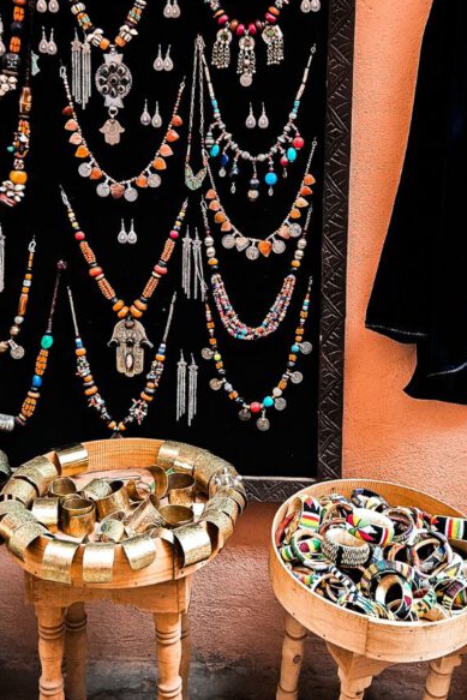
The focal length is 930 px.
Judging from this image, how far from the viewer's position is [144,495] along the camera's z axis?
2.25m

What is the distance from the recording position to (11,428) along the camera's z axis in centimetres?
248

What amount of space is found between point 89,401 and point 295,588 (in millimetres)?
768

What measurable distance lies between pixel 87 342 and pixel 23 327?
0.56 feet

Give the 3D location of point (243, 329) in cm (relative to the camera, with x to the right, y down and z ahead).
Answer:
(2, -5, 238)

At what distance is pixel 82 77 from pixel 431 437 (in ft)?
4.17

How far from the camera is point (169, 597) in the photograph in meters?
2.05

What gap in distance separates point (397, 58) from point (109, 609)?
168 centimetres

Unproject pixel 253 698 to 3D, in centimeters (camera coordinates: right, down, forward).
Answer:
(6, 95, 257)

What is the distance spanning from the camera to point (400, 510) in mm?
2282

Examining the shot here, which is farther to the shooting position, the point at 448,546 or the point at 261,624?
the point at 261,624

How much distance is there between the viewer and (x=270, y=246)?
2326 mm

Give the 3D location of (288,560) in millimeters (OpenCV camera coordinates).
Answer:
(127, 483, 2156)

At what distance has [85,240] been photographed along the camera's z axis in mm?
2360

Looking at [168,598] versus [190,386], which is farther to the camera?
[190,386]

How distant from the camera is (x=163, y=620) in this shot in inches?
81.6

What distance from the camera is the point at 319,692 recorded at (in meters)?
2.60

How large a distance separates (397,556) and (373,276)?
2.26 feet

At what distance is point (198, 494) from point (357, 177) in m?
0.87

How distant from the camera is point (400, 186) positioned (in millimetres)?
2224
